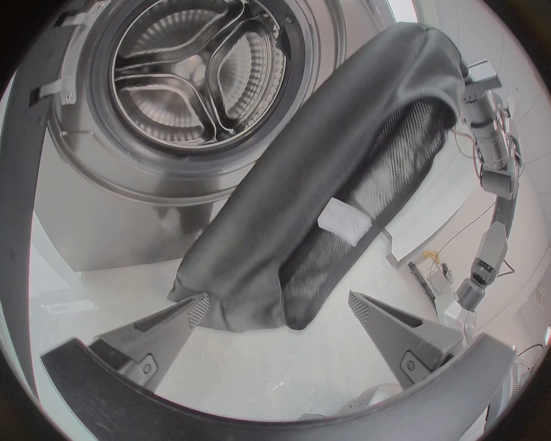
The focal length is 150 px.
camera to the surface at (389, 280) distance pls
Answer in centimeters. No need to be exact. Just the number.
110
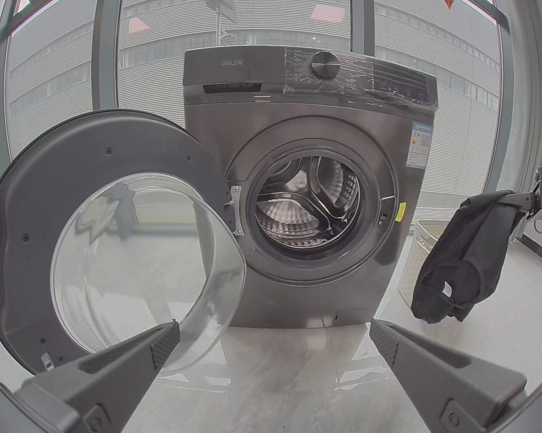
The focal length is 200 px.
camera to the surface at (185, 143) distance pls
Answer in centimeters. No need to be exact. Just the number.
29
